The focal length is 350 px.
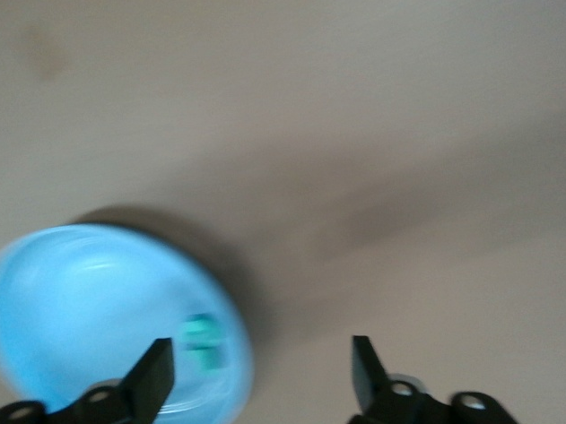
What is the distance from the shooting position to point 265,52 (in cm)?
19.6

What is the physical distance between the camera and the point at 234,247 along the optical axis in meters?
0.237

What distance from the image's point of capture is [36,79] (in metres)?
0.218

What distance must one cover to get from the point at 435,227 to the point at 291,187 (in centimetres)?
9.3

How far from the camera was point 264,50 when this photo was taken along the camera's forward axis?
19.5 centimetres

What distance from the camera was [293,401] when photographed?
27.4 centimetres

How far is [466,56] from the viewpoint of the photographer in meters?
0.183

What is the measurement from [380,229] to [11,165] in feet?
0.835

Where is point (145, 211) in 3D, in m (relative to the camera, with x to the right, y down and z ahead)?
(-0.094, -0.001, 0.238)

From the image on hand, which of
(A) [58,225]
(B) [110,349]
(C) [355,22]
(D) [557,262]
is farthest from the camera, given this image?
(B) [110,349]

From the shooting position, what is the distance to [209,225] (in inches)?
9.22

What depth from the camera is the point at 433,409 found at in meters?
0.104

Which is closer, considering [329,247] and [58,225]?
[329,247]

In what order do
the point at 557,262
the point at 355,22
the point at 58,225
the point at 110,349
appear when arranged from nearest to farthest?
the point at 355,22
the point at 557,262
the point at 58,225
the point at 110,349

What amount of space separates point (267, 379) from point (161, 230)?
0.467ft

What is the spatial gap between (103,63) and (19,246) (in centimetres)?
13.7

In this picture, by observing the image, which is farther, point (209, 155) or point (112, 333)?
point (112, 333)

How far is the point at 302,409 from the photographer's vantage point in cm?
27.6

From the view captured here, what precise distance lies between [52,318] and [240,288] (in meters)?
0.156

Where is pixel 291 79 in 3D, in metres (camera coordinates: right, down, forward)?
(0.005, -0.075, 0.198)

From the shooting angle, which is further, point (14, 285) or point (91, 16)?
point (14, 285)

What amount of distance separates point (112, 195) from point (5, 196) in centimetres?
8.3

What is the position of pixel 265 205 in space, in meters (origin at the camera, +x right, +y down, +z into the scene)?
(-0.011, -0.004, 0.225)
